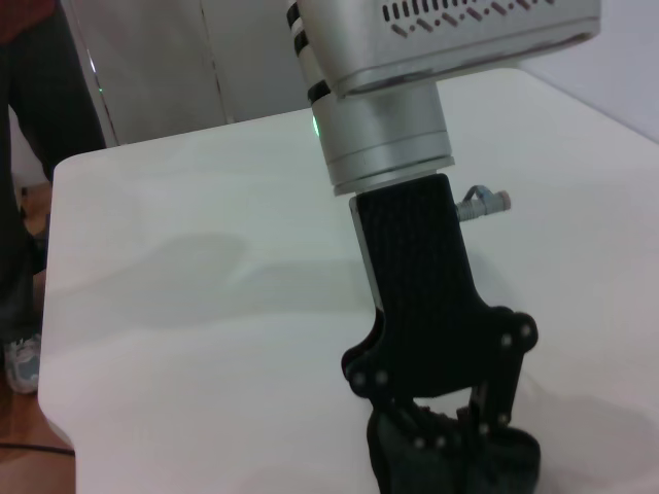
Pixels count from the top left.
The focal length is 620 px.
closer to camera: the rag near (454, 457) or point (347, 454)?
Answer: rag near (454, 457)
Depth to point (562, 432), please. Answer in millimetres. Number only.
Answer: 363
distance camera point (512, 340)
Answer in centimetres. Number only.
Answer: 27
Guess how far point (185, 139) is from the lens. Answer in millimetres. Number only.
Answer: 713
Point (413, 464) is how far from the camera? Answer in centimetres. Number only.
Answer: 27
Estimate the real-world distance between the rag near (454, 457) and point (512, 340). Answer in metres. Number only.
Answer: 0.06
